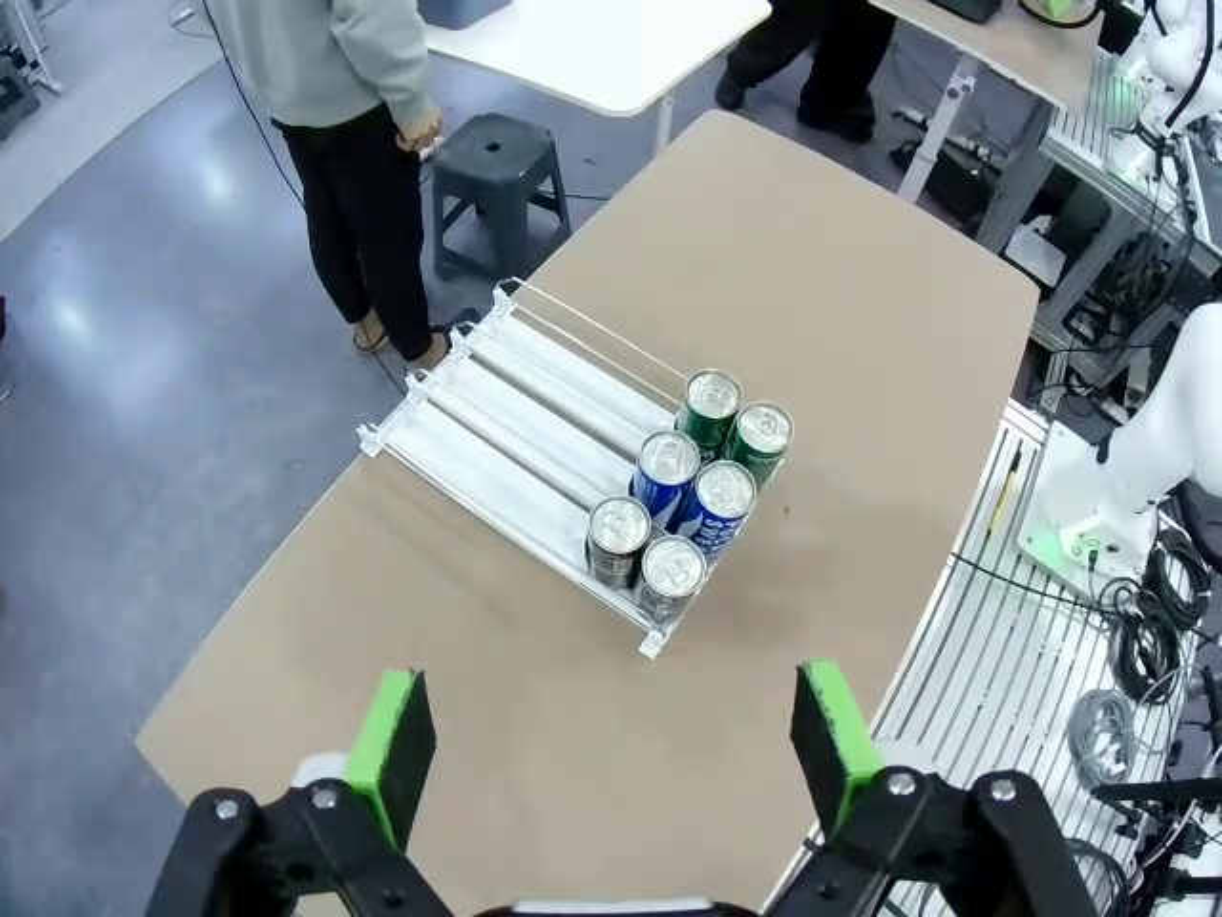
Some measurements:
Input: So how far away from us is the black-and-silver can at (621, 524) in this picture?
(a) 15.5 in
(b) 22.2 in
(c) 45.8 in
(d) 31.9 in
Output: b
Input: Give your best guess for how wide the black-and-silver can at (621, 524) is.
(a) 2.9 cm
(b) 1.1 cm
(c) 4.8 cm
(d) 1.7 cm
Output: c
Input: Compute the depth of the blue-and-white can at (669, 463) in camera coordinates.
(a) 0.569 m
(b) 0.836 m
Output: a
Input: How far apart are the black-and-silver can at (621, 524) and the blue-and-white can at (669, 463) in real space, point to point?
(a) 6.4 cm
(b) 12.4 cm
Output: a
